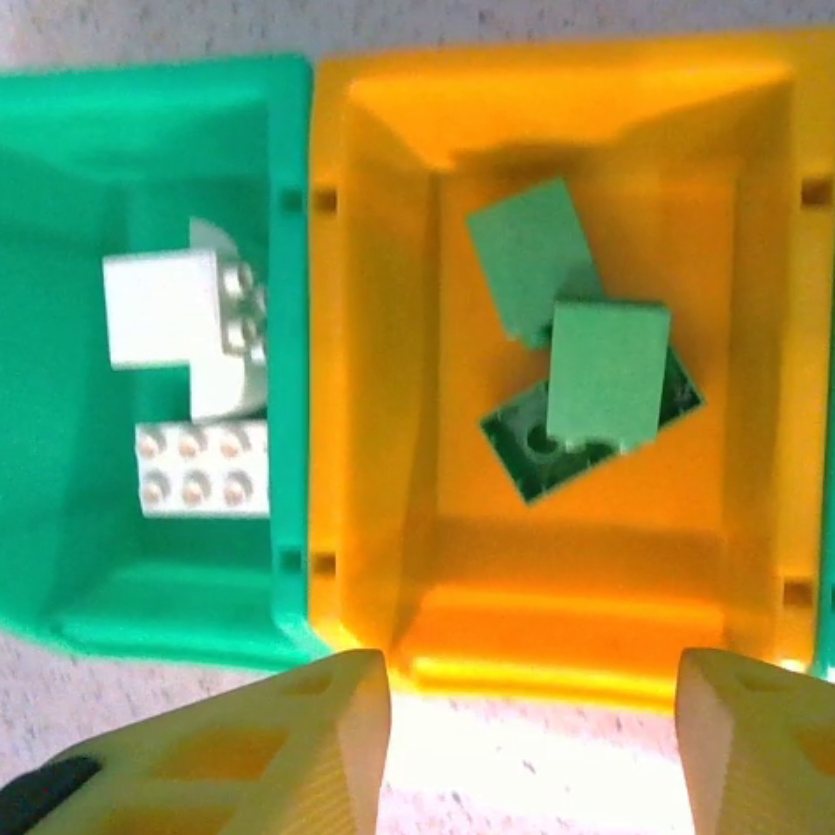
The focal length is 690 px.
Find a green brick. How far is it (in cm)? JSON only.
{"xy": [610, 343], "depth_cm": 18.9}
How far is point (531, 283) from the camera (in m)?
0.20
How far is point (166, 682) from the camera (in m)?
0.27
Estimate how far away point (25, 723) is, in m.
0.29
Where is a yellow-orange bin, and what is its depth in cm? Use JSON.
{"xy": [691, 148], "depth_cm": 19.5}
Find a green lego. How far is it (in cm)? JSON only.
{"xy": [531, 246], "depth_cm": 20.2}
